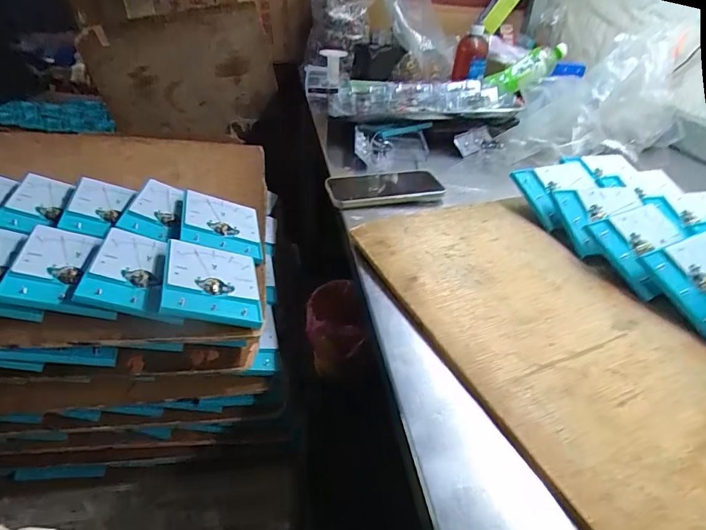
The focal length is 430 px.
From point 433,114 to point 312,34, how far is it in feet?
1.81

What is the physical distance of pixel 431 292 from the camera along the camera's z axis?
1.363 ft

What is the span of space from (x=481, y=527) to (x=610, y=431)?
0.12 meters

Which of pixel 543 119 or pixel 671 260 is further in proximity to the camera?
pixel 543 119

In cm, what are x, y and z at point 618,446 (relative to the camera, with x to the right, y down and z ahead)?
(18.3, 12.5, 29.5)

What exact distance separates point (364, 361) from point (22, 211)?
30.70 inches

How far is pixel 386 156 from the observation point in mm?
677

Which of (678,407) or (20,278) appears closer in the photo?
(678,407)

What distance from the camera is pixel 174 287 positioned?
16.36 inches

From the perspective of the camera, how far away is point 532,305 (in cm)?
40.6

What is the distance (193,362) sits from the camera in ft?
1.50

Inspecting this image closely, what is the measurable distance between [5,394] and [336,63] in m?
0.92

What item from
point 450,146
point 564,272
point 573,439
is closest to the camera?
point 573,439

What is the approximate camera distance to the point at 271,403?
20.12 inches

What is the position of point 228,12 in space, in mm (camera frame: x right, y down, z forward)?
(-294, -595, 1008)

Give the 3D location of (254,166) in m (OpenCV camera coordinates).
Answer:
(-0.162, -0.161, 0.700)

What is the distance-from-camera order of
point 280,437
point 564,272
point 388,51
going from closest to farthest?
point 564,272 < point 280,437 < point 388,51

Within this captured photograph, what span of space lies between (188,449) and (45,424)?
161 mm

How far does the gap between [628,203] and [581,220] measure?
72mm

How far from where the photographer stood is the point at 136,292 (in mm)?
423

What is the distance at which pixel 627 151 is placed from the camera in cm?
75.6

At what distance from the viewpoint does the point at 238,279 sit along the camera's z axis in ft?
1.53

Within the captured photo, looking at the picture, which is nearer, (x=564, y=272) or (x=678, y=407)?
(x=678, y=407)
